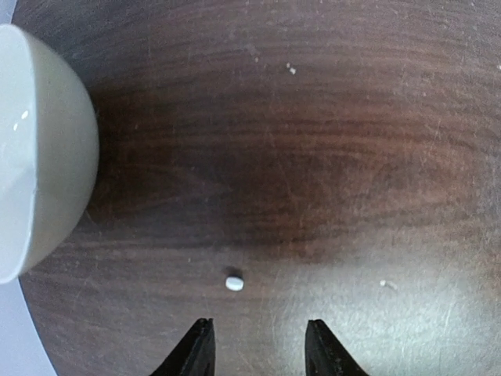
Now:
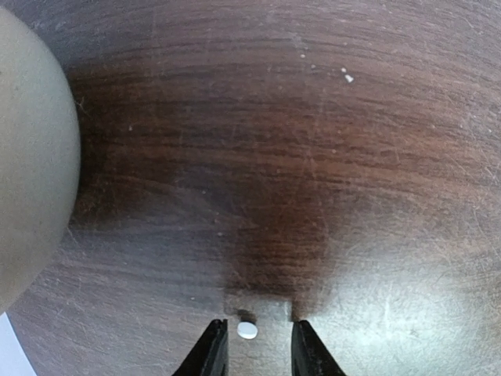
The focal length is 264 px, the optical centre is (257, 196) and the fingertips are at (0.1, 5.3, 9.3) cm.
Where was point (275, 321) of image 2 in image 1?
[258, 274]
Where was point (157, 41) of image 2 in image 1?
[152, 61]
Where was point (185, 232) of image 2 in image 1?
[180, 202]
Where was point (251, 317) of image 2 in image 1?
[237, 272]
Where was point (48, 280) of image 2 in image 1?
[69, 264]
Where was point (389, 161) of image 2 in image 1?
[333, 128]
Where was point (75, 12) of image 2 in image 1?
[88, 44]
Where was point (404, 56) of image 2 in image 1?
[336, 46]
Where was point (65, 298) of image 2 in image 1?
[83, 278]
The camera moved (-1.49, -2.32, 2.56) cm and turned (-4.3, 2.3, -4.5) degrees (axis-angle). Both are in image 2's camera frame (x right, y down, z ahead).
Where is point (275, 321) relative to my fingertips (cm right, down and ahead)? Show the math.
In image 1: (258, 274)
Lens distortion: too large to triangulate
Depth by eye: about 10.1 cm
Right of the camera: about 0.7 cm
Down from the camera: about 5.2 cm
From the fingertips = (right, down, depth) - fingertips = (0.7, 5.2, 10.1) - (0.1, 5.3, 9.3) = (0.6, -0.1, 0.8) cm
Between the fingers? maybe
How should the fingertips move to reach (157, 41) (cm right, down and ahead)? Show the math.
In image 1: (152, 61)
Lens distortion: too large to triangulate
Depth by eye: about 8.4 cm
Right of the camera: about -3.8 cm
Down from the camera: about -5.9 cm
From the fingertips = (right, down, depth) - fingertips = (-3.8, -5.9, 8.4) - (0.1, 5.3, 9.3) = (-3.9, -11.2, -0.9) cm
Between the fingers? no
